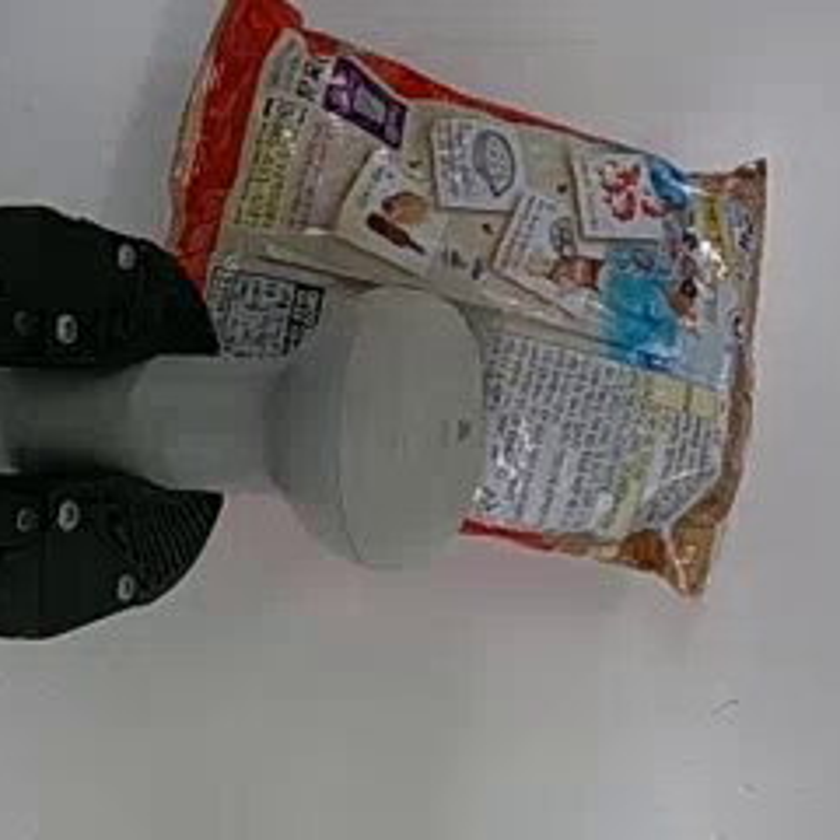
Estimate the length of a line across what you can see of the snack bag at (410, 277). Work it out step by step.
Real size ≈ 20.6 cm
Edges: (175, 198), (749, 392)
Size in the image = √((749 − 175)² + (392 − 198)²) = 606 px
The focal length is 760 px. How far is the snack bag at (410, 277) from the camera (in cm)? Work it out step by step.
Depth = focal length × real size / size in the image = 760 × 20.6 / 606 = 25.8 cm
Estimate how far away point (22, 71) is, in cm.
25.2
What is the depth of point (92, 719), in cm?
23.3
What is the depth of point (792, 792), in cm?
30.5
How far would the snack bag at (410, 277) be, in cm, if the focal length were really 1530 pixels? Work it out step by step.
Depth = focal length × real size / size in the image = 1530 × 20.6 / 606 = 52.0 cm
